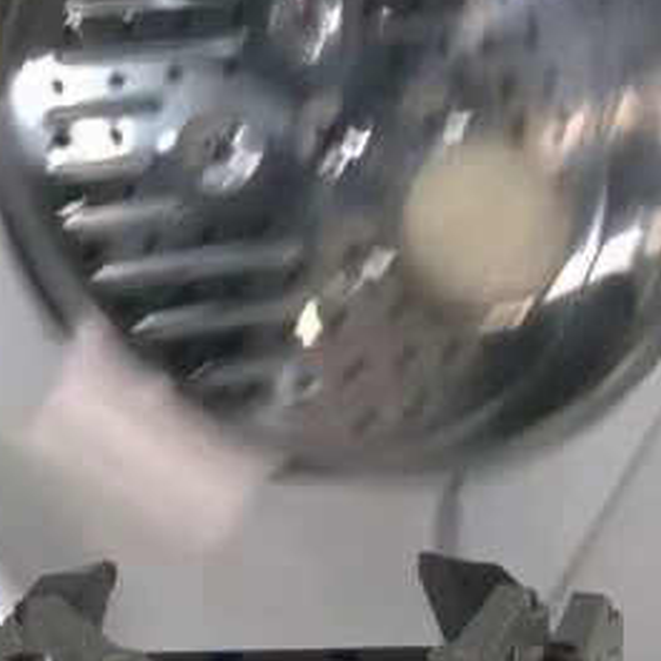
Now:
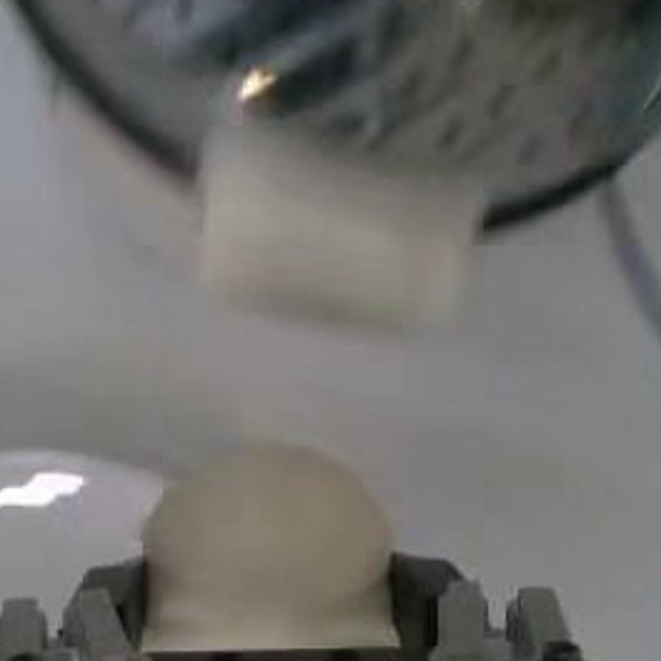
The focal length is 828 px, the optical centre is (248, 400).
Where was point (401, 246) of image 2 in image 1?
[199, 481]
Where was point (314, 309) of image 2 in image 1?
[113, 500]
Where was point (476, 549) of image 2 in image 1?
out of view
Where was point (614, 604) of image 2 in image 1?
out of view
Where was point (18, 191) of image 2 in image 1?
out of view
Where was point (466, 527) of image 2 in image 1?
out of view
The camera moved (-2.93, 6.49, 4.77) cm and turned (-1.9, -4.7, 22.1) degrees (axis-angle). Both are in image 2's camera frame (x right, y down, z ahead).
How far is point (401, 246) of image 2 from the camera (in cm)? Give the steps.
Match in image 1: (199, 481)
Lens distortion: small
Without the rotation = (199, 481) rotated by (1.9, 4.7, -22.1) degrees = (294, 454)
Disparity in y = 454 - 246 = 208 px
Pixels from centre = 454 - 400 = 54 px
Depth = (focal length * move down - pixels from centre * move ahead) / disparity = (828 * 6.49 - 54 * 4.77) / 208 = (5373.72 - 257.58) / 208 = 5116.14 / 208 = 24.6 cm
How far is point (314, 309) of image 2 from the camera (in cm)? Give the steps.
Match in image 1: (113, 500)
Lens distortion: small
Without the rotation = (113, 500) rotated by (1.9, 4.7, -22.1) degrees = (222, 502)
Disparity in y = 502 - 309 = 193 px
Pixels from centre = 502 - 400 = 102 px
Depth = (focal length * move down - pixels from centre * move ahead) / disparity = (828 * 6.49 - 102 * 4.77) / 193 = (5373.72 - 486.54) / 193 = 4887.18 / 193 = 25.3 cm
